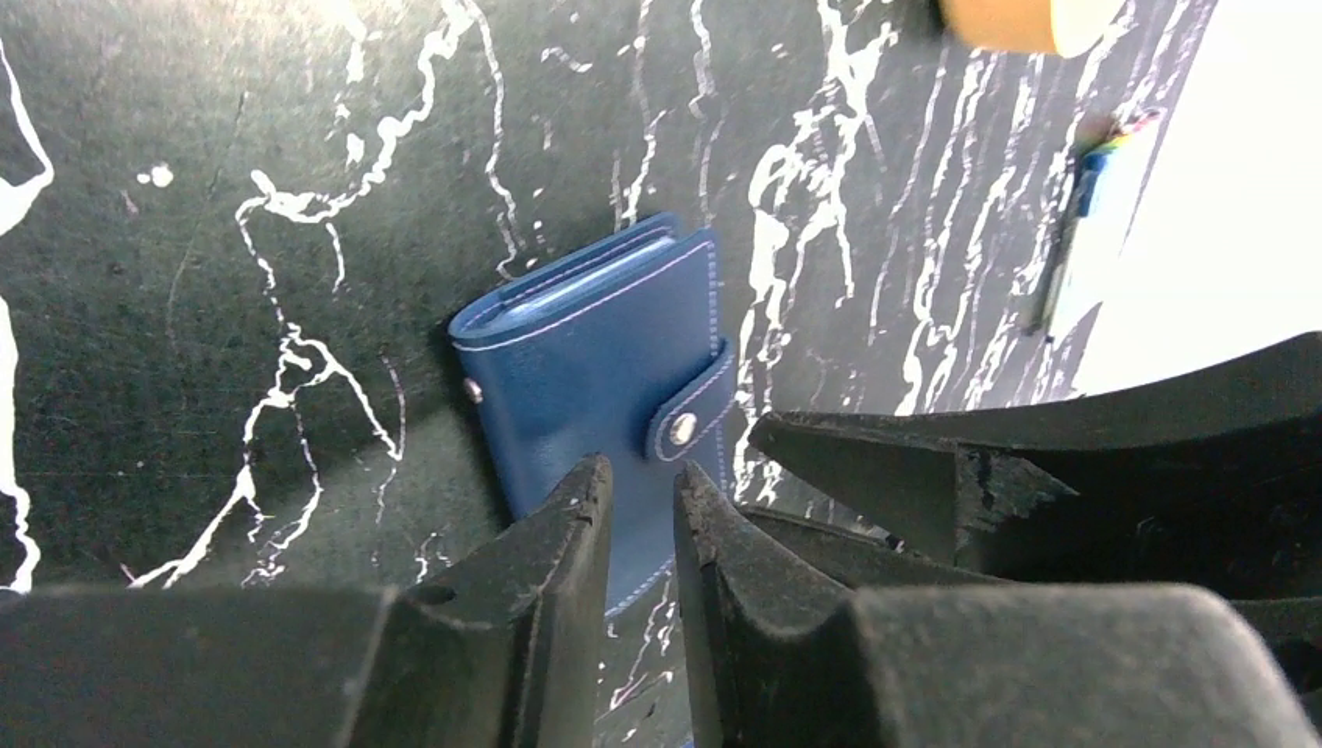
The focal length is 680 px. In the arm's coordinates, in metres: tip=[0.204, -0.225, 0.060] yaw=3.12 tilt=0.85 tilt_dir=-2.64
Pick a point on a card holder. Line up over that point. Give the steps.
Card holder: at (594, 349)
Where the gripper would land: (568, 418)
Gap right in the picture ≈ 0.008 m
Gap up in the picture ≈ 0.016 m
Picture right, in the arm's axes = (cos(yaw), sin(yaw)) = (cos(3.12), sin(3.12)) = (-1.000, 0.022)
Picture up, in the arm's axes = (-sin(yaw), cos(yaw)) = (-0.022, -1.000)
Move = gap right · picture right + gap up · picture up = 0.008 · (-1.000, 0.022) + 0.016 · (-0.022, -1.000) = (-0.008, -0.016) m
New position = tip + move = (0.204, -0.225) + (-0.008, -0.016) = (0.196, -0.241) m
Distance to move = √((-0.008)² + (-0.016)²) = 0.018 m
Lined up before the move (within 0.02 m)? 0.018 < 0.02, so yes
